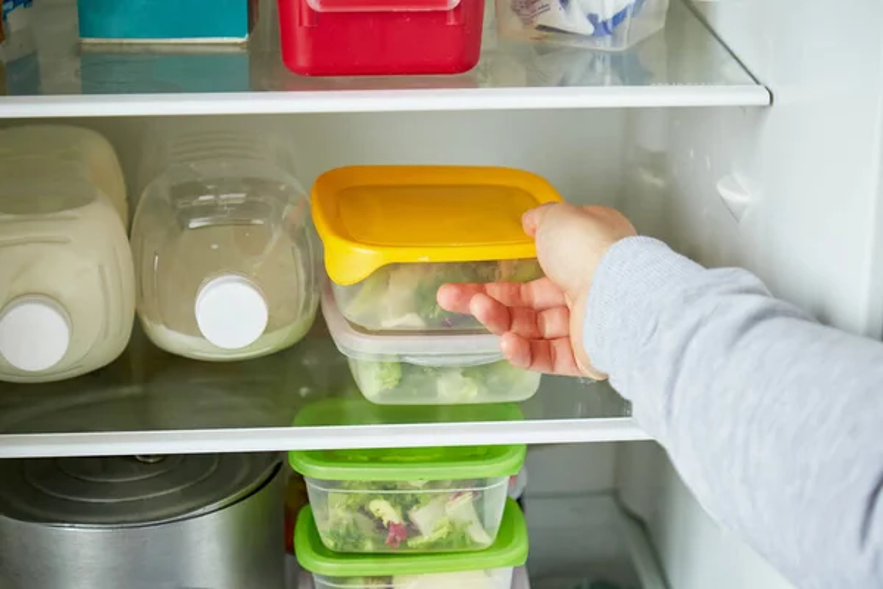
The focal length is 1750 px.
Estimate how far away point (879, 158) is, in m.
0.867
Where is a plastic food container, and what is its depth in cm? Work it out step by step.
Location: (421, 237)
Endpoints: (327, 255), (559, 199)
Size in pixels = √((559 − 327)² + (255 − 199)²) = 239 px
Physical size ≈ 14.1 cm
Depth = focal length × physical size ÷ size in pixels = 1750 × 14.1 ÷ 239 = 103.2 cm
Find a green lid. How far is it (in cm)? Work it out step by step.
Location: (409, 463)
Endpoints: (292, 466), (524, 457)
Size in pixels = √((524 − 292)² + (466 − 457)²) = 232 px
Physical size ≈ 14.2 cm
Depth = focal length × physical size ÷ size in pixels = 1750 × 14.2 ÷ 232 = 107.1 cm
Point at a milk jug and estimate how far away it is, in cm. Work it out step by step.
Location: (224, 246)
Endpoints: (209, 128), (236, 358)
Size in pixels = √((236 − 209)² + (358 − 128)²) = 232 px
Physical size ≈ 14.3 cm
Depth = focal length × physical size ÷ size in pixels = 1750 × 14.3 ÷ 232 = 107.9 cm
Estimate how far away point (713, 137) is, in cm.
108.1
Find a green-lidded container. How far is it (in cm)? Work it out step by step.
Location: (409, 495)
Endpoints: (309, 498), (506, 495)
Size in pixels = √((506 − 309)² + (498 − 495)²) = 197 px
Physical size ≈ 12.2 cm
Depth = focal length × physical size ÷ size in pixels = 1750 × 12.2 ÷ 197 = 108.4 cm
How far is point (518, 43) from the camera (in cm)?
106.6
